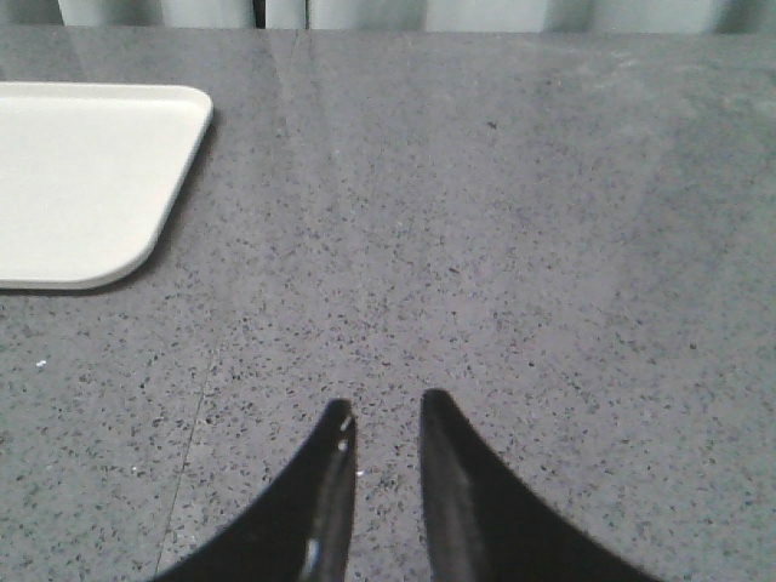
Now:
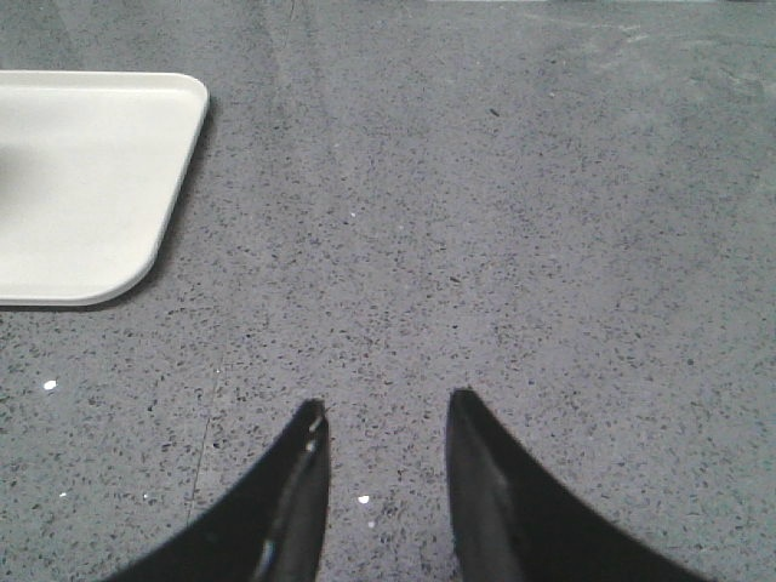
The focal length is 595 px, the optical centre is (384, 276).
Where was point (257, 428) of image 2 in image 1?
[251, 405]
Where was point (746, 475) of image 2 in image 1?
[755, 453]
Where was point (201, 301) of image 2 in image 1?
[198, 287]
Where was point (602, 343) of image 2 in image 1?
[602, 329]
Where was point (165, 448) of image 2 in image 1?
[156, 422]
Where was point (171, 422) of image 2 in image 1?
[163, 399]
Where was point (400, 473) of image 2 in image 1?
[398, 448]
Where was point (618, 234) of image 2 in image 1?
[616, 231]
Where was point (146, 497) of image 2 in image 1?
[134, 470]
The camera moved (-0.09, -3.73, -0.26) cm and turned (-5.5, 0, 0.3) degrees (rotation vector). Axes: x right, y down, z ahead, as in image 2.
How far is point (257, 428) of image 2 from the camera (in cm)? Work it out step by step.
In image 1: (251, 405)
Lens distortion: small
Without the rotation = (251, 405) rotated by (5.5, 0, -0.3) degrees = (254, 347)
Disparity in y = 347 - 428 = -81 px
Pixels from centre = 347 - 276 = 71 px
Depth = (focal length · move down - pixels from centre · move ahead) / disparity = (595 · (-3.73) - 71 · (-0.26)) / (-81) = (-2219.35 - (-18.46)) / (-81) = -2200.89 / (-81) = 27.2 cm
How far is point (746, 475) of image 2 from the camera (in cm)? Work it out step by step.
In image 1: (755, 453)
Lens distortion: small
Without the rotation = (755, 453) rotated by (5.5, 0, -0.3) degrees = (747, 390)
Disparity in y = 390 - 475 = -85 px
Pixels from centre = 390 - 276 = 114 px
Depth = (focal length · move down - pixels from centre · move ahead) / disparity = (595 · (-3.73) - 114 · (-0.26)) / (-85) = (-2219.35 - (-29.64)) / (-85) = -2189.71 / (-85) = 25.8 cm
